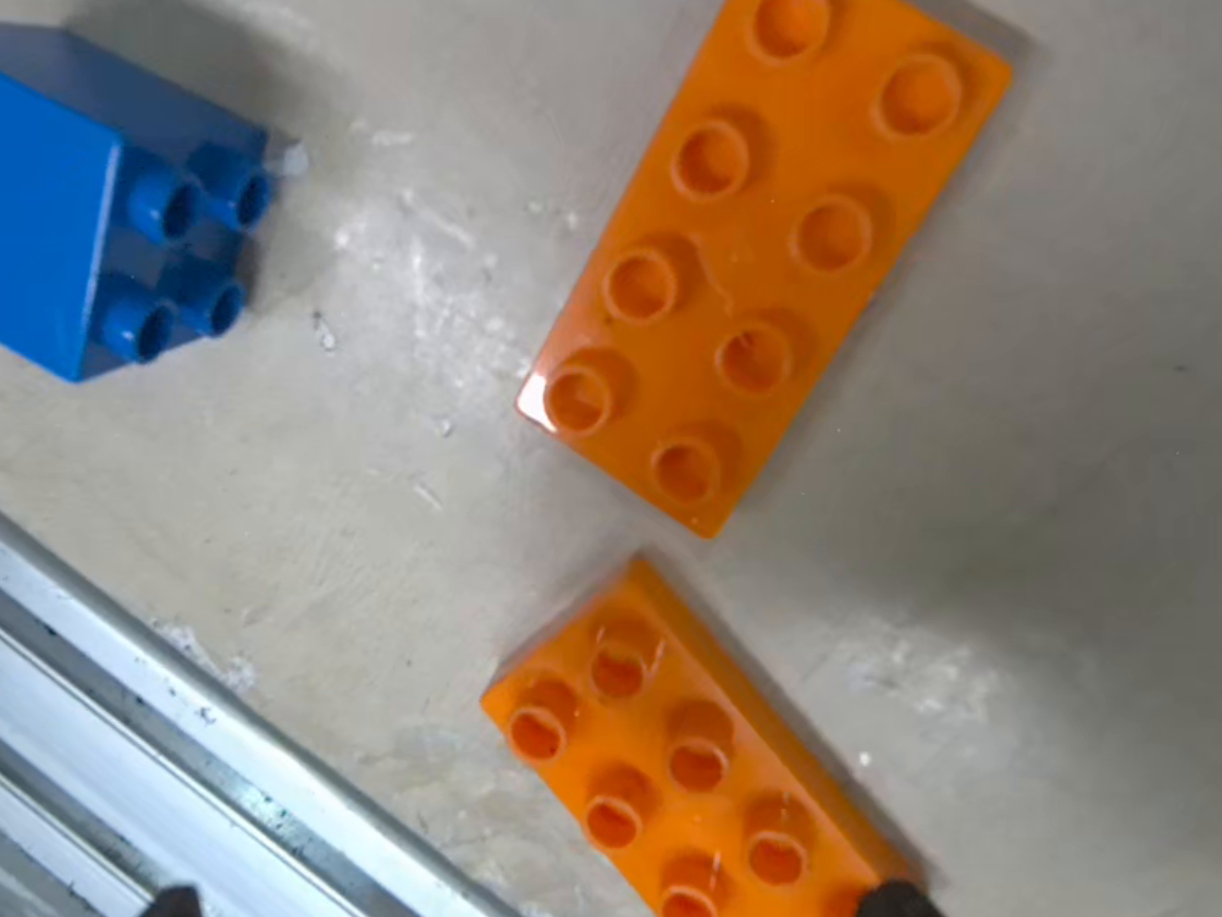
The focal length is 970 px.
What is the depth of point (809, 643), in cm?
13.8
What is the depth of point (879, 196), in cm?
11.3
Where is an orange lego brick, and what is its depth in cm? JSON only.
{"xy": [631, 708], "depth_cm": 13.8}
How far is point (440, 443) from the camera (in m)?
0.15
